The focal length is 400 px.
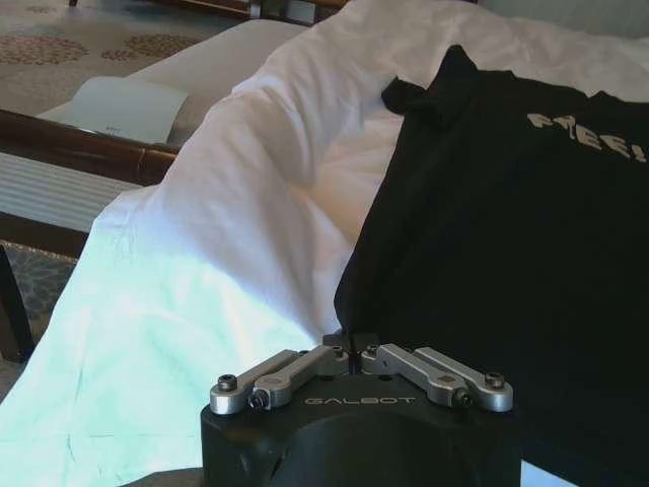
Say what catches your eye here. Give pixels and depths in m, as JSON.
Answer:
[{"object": "white sheet", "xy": [203, 254], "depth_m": 0.271}]

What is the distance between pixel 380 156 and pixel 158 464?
357 mm

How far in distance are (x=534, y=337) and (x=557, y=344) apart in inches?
0.65

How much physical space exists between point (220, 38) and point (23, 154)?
108.2 cm

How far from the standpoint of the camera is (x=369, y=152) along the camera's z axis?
460 millimetres

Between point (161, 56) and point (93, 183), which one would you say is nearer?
point (93, 183)

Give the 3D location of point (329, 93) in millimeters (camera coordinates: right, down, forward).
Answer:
(4, -198, 511)

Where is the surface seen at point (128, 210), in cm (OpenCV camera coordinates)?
(-13.7, -2.7, 27.7)

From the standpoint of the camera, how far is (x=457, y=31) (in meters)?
1.040

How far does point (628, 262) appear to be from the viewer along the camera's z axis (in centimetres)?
34.7

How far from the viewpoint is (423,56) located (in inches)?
30.99

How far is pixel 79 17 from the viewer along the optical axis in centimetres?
291.9

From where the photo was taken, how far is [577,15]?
10.169ft

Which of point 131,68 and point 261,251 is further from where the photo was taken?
point 131,68

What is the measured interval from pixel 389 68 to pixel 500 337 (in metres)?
0.538

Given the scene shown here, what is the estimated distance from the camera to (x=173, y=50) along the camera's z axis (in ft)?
8.645

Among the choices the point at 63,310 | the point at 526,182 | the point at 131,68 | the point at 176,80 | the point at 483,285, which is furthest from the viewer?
the point at 131,68

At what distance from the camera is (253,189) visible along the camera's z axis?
0.312 m
